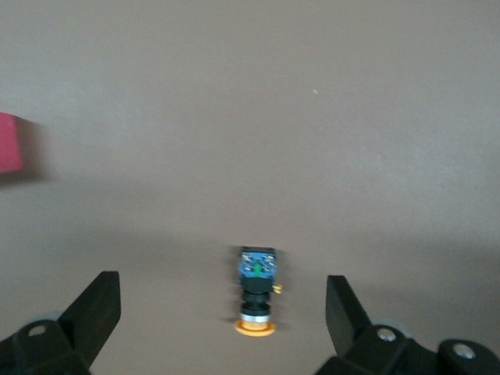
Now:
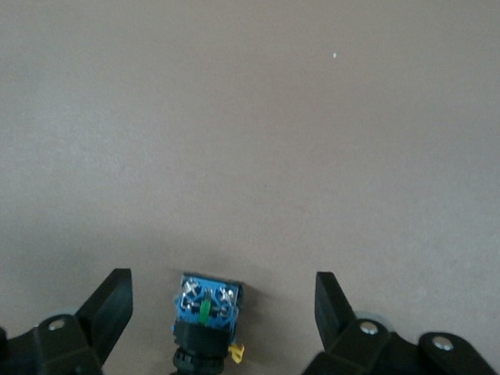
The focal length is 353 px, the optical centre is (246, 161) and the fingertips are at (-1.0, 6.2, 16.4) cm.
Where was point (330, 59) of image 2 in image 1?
[313, 95]
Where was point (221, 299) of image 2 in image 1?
[266, 261]
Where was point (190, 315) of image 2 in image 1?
[249, 273]
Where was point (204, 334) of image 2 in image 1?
[258, 281]
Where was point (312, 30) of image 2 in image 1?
[298, 74]
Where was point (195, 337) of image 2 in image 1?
[253, 283]
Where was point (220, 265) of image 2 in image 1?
[263, 240]
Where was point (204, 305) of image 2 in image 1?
[256, 266]
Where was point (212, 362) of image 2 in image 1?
[263, 295]
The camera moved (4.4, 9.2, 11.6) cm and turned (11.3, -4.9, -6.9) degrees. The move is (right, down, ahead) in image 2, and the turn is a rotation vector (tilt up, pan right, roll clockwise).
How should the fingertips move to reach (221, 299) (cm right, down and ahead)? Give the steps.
Match in image 1: (266, 261)
Lens distortion: small
Without the rotation = (266, 261) rotated by (-11.3, 4.9, 6.9) degrees = (282, 347)
Disparity in x = 282 - 221 = 61 px
Pixels from centre = 282 - 246 = 36 px
Depth = (focal length * move right - pixels from centre * move ahead) / disparity = (353 * 4.4 - 36 * 11.6) / 61 = (1553.2 - 417.6) / 61 = 1135.6 / 61 = 18.6 cm
Right of the camera = (x - centre x) * depth / focal length = (221 - 246) * 18.6 / 353 = -1.3 cm
Down from the camera = (y - centre y) * depth / focal length = (299 - 161) * 18.6 / 353 = 7.3 cm
From the fingertips = (right, down, depth) - fingertips = (-1.3, 7.3, 18.6) - (-1.0, 6.2, 16.4) = (-0.3, 1.1, 2.2) cm
Is that point where the fingertips would close? no
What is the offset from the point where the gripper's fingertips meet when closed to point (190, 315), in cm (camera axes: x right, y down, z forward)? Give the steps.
Match in image 1: (249, 273)
Lens distortion: small
Without the rotation = (249, 273) rotated by (-11.3, 4.9, 6.9) degrees = (262, 358)
Disparity in x = 262 - 190 = 72 px
Pixels from centre = 262 - 246 = 16 px
Depth = (focal length * move right - pixels from centre * move ahead) / disparity = (353 * 4.4 - 16 * 11.6) / 72 = (1553.2 - 185.6) / 72 = 1367.6 / 72 = 19.0 cm
Right of the camera = (x - centre x) * depth / focal length = (190 - 246) * 19.0 / 353 = -3.0 cm
Down from the camera = (y - centre y) * depth / focal length = (315 - 161) * 19.0 / 353 = 8.3 cm
From the fingertips = (right, down, depth) - fingertips = (-3.0, 8.3, 19.0) - (-1.0, 6.2, 16.4) = (-2.0, 2.1, 2.6) cm
Is that point where the fingertips would close? no
